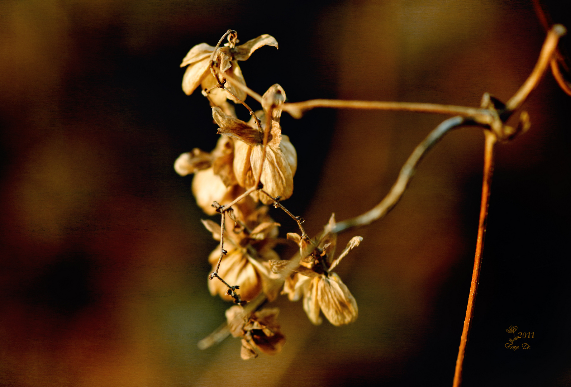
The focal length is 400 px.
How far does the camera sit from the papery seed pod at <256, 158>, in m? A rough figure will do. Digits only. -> 0.09
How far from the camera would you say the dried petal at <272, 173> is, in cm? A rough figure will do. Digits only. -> 9
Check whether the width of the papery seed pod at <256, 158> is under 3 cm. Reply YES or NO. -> YES
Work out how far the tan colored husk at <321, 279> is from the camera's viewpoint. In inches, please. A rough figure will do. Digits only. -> 4
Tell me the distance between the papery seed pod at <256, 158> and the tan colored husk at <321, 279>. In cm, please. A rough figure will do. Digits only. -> 3
